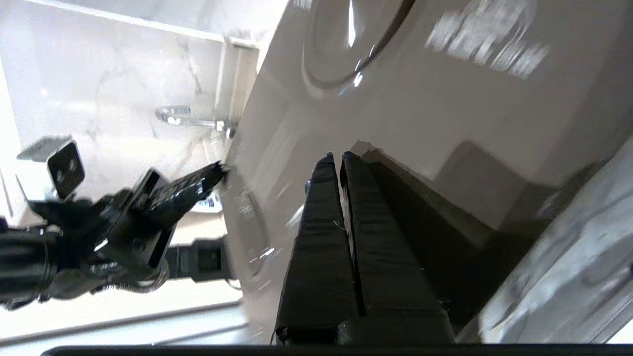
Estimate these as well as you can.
What depth does the camera see the surface at x=43, y=192 at in cm?
=> approximately 29.5 cm
What depth does the camera see the surface at x=133, y=327 at in cm?
=> approximately 81.4 cm
What depth does the camera see the surface at x=221, y=313 at in cm?
=> approximately 89.3 cm
What depth does the camera see the surface at x=134, y=318 at in cm?
=> approximately 81.9 cm
What depth does the camera see the surface at x=46, y=192 at in cm?
=> approximately 29.6 cm
